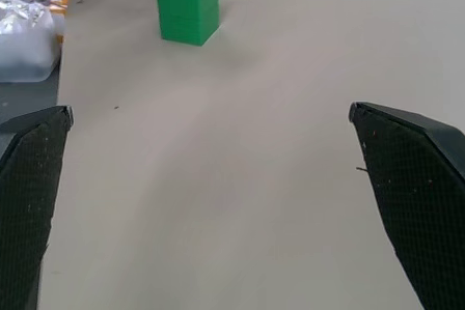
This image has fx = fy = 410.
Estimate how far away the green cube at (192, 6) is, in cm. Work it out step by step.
True size ~ 4.1 cm
Endpoints: (158, 6), (218, 6)
Size in the image = 218 - 158 = 60 px
Distance from the camera = focal length * true size / size in the image = 410 * 4.1 / 60 = 28.0 cm
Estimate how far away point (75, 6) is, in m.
0.33
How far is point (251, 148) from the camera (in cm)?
18.9
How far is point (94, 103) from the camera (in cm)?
22.5
